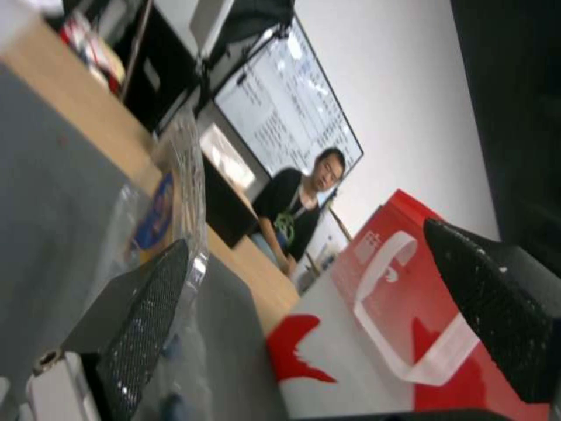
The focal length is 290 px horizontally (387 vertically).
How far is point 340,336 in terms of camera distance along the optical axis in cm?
37.6

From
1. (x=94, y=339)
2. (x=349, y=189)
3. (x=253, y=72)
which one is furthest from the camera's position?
(x=349, y=189)

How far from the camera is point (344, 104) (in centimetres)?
280.2

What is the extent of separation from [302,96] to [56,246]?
2.579 m

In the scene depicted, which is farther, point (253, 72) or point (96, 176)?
point (253, 72)

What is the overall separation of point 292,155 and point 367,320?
8.404 ft

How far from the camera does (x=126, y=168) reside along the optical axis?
1.407 feet

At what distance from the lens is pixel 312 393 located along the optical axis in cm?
36.6

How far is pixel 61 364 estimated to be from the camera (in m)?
0.062

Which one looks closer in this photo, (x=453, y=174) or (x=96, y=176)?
(x=96, y=176)

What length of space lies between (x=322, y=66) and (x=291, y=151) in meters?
0.655

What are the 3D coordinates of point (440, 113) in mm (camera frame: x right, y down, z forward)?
(1781, -836, 3127)

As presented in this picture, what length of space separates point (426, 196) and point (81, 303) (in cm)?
375.3

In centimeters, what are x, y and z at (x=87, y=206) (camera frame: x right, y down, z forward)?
(-20.2, -0.7, 30.0)

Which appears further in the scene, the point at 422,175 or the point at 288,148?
the point at 422,175

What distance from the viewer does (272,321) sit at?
1.818 feet

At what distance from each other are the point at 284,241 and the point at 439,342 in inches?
71.99

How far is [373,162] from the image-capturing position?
309.9 centimetres

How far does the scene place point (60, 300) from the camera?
0.687 ft

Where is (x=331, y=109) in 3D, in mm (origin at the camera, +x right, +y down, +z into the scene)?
(505, -766, 2777)

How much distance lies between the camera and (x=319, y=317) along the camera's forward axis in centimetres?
40.9

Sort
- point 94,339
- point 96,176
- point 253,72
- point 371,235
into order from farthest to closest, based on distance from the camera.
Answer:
point 253,72 > point 371,235 > point 96,176 > point 94,339

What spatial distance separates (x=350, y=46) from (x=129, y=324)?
9.557 ft
